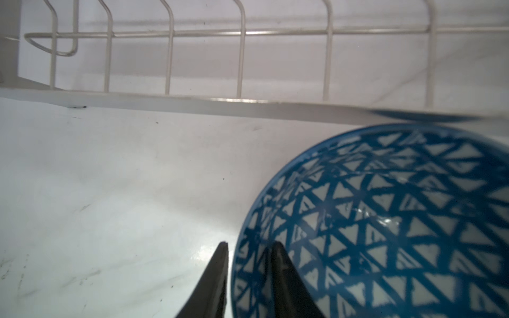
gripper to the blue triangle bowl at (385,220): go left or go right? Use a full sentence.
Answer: In this image, the blue triangle bowl at (385,220) sits on the gripper's right.
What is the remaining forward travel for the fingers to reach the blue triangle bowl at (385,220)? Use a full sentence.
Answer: The remaining forward travel before the fingers are even with the blue triangle bowl at (385,220) is 16 mm.
